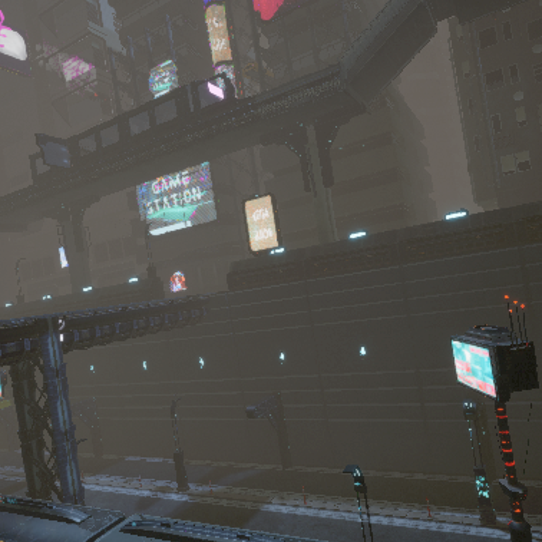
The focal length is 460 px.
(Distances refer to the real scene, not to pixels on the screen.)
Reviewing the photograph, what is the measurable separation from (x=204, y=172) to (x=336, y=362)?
24934mm

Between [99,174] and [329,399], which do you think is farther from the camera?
[99,174]

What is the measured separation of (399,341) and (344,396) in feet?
15.9

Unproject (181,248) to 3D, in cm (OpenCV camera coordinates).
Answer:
(-927, -222, 4713)

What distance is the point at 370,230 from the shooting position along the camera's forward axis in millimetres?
37844

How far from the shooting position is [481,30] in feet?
108

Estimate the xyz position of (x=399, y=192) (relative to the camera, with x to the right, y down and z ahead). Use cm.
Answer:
(1010, -612, 3665)

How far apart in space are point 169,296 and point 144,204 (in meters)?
10.2

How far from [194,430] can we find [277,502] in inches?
426

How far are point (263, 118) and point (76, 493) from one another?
24.7 metres

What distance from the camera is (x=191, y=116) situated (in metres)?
33.5

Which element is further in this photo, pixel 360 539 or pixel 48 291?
pixel 48 291

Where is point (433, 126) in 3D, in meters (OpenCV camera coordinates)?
(27.44, -24.25, 78.93)

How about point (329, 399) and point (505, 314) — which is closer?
point (505, 314)

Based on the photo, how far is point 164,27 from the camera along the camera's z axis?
48.8 metres

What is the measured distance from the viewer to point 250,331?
31.1 meters

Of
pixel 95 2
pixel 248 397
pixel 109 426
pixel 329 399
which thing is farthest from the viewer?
pixel 95 2

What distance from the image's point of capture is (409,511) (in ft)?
73.0

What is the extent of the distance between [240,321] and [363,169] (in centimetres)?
1657

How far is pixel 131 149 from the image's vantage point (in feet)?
119

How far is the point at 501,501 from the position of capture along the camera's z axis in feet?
71.9

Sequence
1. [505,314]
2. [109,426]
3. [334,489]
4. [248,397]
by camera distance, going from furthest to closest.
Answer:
1. [109,426]
2. [248,397]
3. [334,489]
4. [505,314]

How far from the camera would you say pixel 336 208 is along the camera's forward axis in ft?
128
